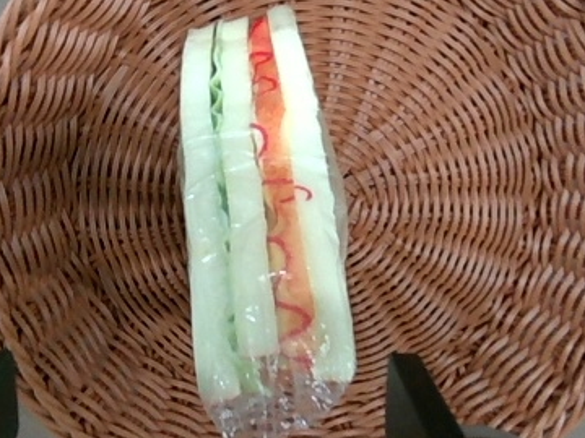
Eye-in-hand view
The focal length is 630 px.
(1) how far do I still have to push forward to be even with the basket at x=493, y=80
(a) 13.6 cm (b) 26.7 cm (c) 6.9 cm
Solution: a
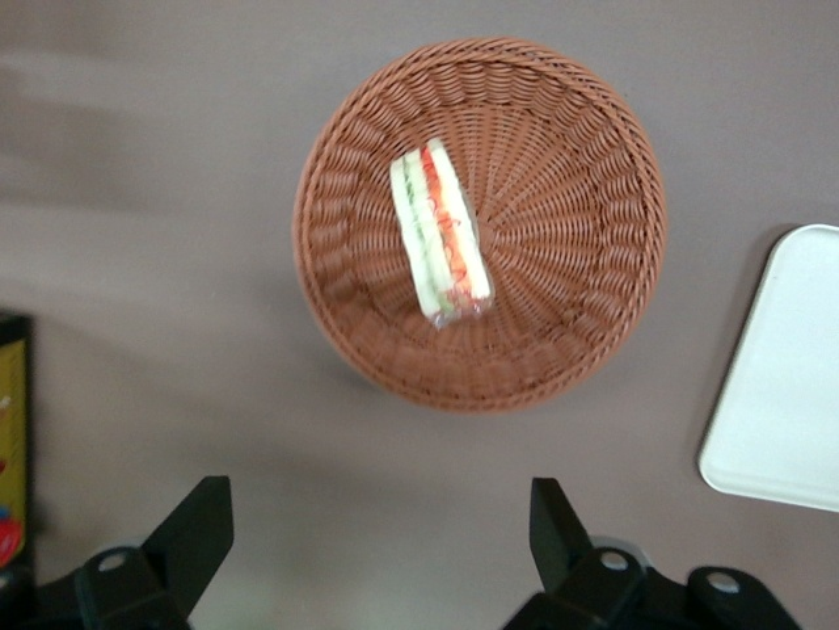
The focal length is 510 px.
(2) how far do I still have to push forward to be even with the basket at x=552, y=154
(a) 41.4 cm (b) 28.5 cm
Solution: b
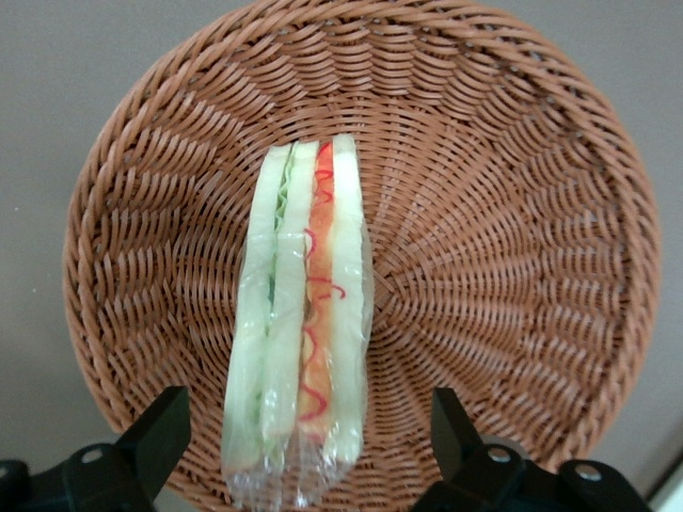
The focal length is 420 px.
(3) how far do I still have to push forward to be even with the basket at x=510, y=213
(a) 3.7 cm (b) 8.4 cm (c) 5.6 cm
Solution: b
